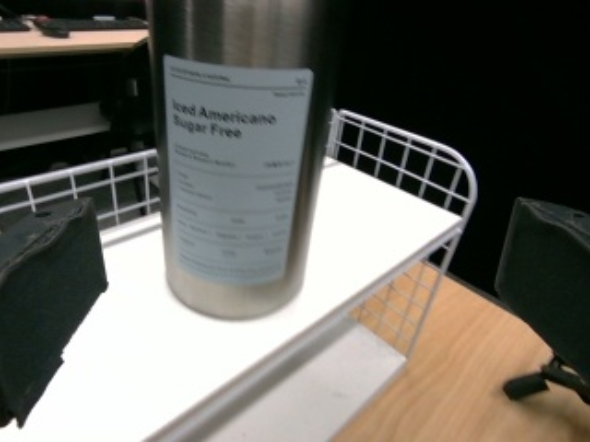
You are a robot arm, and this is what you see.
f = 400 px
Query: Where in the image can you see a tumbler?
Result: (240,157)
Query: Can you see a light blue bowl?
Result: No
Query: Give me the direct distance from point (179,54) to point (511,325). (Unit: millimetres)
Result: 554
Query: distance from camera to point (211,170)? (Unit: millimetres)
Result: 171
